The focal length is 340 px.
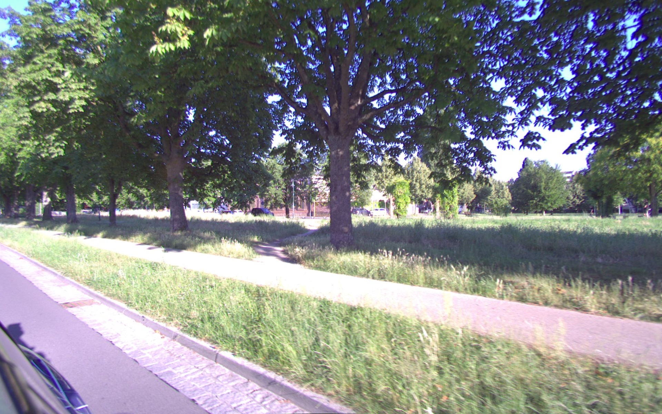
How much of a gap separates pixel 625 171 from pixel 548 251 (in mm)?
31361

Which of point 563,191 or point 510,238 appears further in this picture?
point 563,191

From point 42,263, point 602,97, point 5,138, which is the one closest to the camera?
point 602,97

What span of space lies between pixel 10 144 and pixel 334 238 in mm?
29059

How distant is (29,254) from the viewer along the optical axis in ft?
34.3

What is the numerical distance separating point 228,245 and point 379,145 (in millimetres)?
6406

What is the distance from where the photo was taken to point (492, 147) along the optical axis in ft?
35.8

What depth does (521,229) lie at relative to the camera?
10.7m

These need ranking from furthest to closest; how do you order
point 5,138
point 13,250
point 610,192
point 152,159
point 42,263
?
point 610,192 > point 5,138 > point 152,159 > point 13,250 > point 42,263

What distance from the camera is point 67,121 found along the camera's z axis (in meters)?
15.2

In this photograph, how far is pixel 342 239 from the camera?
953 centimetres

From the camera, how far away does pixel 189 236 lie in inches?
474

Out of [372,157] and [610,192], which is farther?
[610,192]

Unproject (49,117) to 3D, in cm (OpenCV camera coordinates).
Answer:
(-1248, -390, 1556)

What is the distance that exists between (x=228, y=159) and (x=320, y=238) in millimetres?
9357

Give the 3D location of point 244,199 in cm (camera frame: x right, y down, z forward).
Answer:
(-1286, -93, 5446)

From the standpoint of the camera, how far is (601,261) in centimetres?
615

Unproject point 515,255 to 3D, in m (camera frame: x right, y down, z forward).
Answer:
(3.80, 0.97, 6.89)

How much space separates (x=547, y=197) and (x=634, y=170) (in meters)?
46.9

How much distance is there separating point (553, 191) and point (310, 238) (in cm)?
7368

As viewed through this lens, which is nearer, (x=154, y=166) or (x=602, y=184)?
(x=154, y=166)

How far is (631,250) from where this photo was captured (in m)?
7.90

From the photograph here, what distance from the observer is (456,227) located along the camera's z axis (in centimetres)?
1153
